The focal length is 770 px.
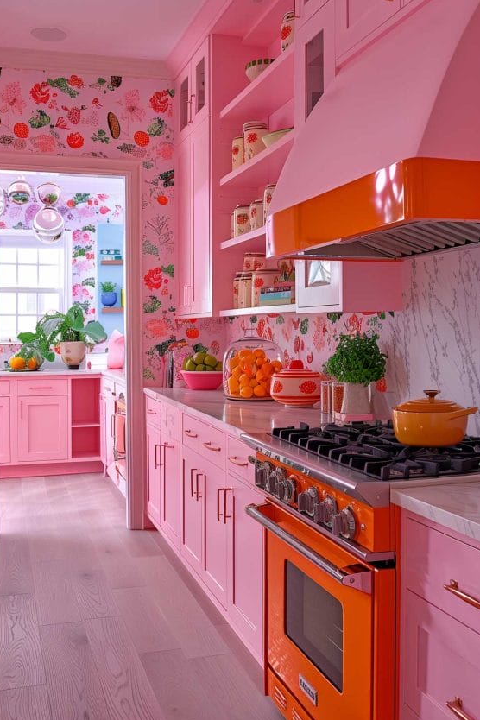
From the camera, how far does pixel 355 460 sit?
1869 millimetres

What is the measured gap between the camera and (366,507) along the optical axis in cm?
170

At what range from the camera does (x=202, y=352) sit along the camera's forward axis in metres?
4.43

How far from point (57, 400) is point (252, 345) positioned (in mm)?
3053

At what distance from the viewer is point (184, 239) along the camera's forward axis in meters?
4.62

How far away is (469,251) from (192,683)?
1.71 meters

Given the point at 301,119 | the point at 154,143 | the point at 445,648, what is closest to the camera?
the point at 445,648

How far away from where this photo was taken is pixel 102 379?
658 cm

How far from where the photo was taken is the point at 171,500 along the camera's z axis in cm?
399

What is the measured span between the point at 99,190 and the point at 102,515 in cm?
380

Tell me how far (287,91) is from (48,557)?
269cm

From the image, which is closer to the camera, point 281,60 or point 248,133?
point 281,60

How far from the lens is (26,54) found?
4.42 metres

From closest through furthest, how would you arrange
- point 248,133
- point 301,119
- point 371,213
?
point 371,213
point 301,119
point 248,133

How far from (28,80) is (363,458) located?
11.7ft

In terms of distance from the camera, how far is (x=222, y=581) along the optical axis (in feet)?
10.0

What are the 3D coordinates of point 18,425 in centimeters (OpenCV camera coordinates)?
(-186, 55, 643)

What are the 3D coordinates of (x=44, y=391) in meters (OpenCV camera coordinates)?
(-1.67, 0.27, 6.52)

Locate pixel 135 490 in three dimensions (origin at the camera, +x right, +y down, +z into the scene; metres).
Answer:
(-0.65, 0.81, 4.75)

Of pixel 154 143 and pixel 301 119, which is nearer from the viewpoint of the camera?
pixel 301 119

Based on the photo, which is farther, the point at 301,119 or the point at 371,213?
the point at 301,119

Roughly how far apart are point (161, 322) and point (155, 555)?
1.42m

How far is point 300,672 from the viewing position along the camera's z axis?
2.14 meters
